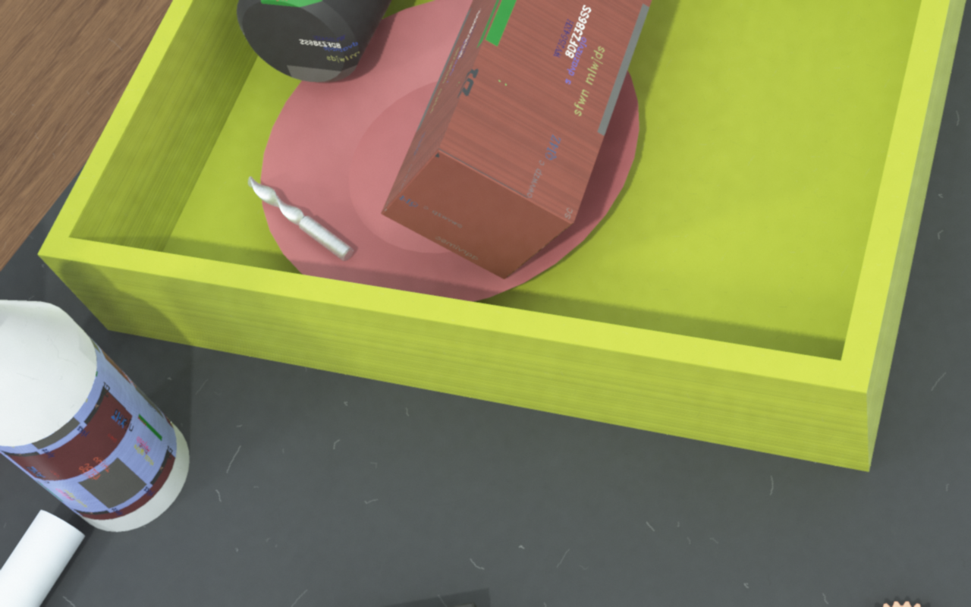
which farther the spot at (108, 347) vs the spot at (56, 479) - the spot at (108, 347)
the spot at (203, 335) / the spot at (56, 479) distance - 115 millimeters
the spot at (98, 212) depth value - 707 millimeters
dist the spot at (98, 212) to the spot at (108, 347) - 78 millimeters
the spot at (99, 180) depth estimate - 704 millimeters
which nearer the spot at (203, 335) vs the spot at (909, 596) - the spot at (909, 596)
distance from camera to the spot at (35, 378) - 583 millimeters
